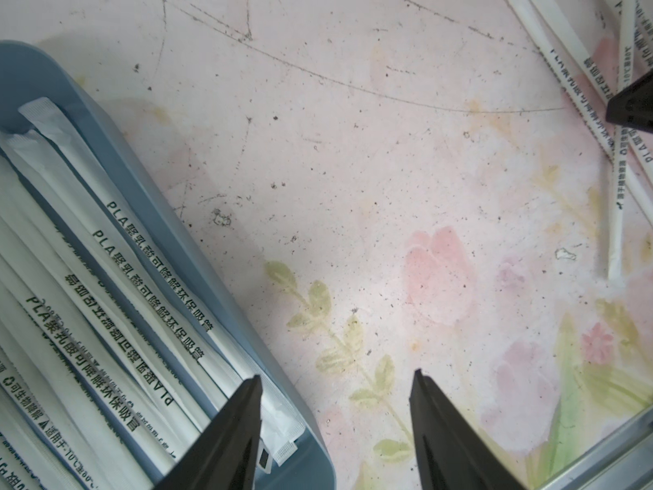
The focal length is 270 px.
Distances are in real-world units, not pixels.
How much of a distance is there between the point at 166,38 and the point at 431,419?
23.4 centimetres

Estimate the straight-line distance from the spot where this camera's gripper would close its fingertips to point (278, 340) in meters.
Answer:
0.09

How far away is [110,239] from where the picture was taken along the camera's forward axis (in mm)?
166

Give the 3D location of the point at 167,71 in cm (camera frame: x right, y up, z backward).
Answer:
(-9.9, 10.2, -17.4)

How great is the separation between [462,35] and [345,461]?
28.4cm

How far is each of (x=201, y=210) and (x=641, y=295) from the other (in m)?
0.33

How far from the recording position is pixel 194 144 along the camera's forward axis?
175 mm

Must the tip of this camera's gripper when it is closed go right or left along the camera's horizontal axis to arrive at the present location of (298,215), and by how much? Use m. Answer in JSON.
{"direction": "left", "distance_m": 0.022}

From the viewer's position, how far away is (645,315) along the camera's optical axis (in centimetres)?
20.0

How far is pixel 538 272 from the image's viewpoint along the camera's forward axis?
19.3 cm

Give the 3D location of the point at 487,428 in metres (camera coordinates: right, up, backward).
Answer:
(0.115, -0.122, -0.191)

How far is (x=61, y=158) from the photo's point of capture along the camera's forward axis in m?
0.16

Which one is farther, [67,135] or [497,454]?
[497,454]

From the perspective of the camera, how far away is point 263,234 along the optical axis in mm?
179

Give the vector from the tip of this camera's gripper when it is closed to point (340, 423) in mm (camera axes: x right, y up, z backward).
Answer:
(5, -61, -86)

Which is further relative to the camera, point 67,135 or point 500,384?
point 500,384

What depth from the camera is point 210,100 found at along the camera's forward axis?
0.18 m

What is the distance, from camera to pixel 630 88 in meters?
0.18

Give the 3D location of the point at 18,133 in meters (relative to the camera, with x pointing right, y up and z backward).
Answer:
(-0.175, 0.060, -0.163)

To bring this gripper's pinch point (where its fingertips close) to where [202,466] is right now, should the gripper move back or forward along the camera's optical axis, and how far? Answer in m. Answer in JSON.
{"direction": "back", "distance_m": 0.034}

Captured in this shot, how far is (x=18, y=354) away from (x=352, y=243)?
197mm

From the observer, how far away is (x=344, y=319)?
183 millimetres

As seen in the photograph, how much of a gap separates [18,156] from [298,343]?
191 millimetres

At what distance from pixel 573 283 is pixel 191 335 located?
10.48 inches
